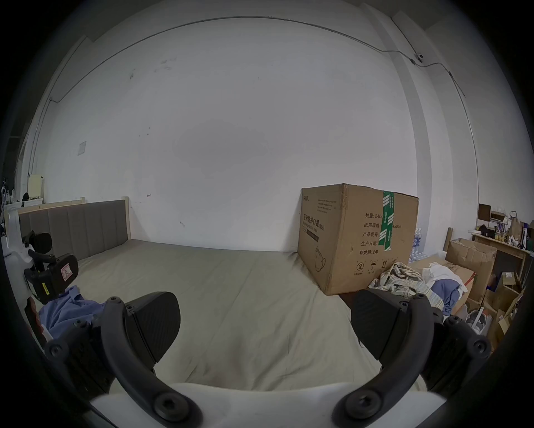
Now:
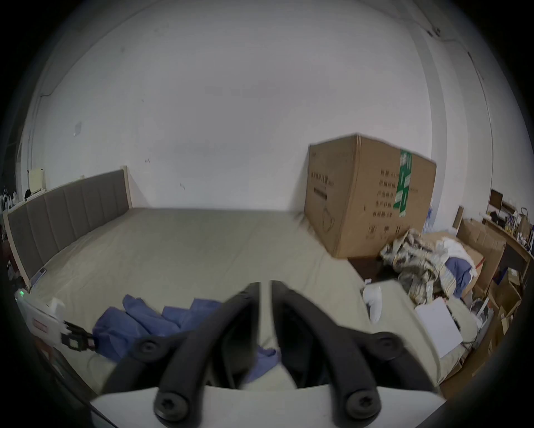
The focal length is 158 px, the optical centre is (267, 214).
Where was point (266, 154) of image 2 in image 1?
[262, 198]
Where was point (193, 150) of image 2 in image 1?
[194, 191]
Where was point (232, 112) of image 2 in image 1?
[231, 157]
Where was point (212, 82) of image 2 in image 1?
[214, 125]
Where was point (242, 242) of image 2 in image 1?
[241, 281]
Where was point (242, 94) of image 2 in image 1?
[241, 140]
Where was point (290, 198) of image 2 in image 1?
[284, 239]
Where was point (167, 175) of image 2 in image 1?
[167, 211]
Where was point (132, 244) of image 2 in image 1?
[134, 276]
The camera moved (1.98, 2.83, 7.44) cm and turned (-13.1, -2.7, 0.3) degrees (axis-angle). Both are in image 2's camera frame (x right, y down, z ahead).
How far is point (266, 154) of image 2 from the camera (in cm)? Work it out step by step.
Same point in image 1: (262, 198)
Lens distortion: small
Corrected for the turn = (262, 198) rotated by (13.1, 2.7, -0.3) degrees = (269, 160)
Disparity in y = 160 − 154 = 6 px, too small to triangulate
Depth by eye ≈ 102.6 cm
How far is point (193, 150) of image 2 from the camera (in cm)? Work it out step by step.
Same point in image 1: (194, 191)
Lens distortion: too large to triangulate
Depth by eye ≈ 100.3 cm
